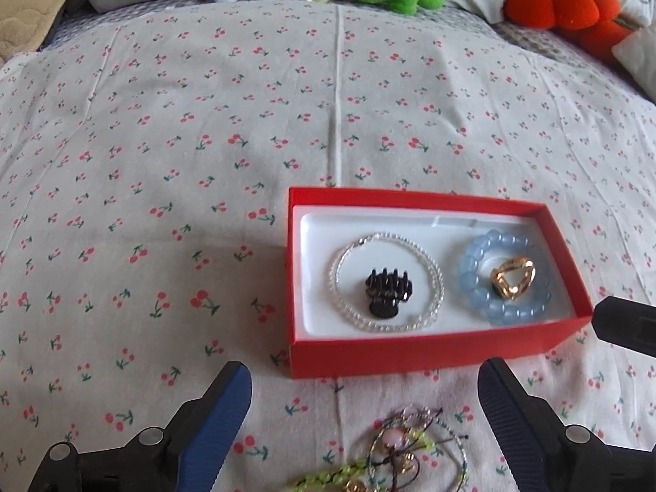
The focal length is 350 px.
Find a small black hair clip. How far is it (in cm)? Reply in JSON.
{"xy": [386, 289], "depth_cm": 17.4}
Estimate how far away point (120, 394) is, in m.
0.156
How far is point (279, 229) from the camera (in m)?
0.238
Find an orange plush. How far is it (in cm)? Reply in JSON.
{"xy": [571, 1], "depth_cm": 51.5}
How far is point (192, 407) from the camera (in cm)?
7.9
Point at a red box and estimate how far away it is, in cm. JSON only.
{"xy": [420, 351], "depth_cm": 17.1}
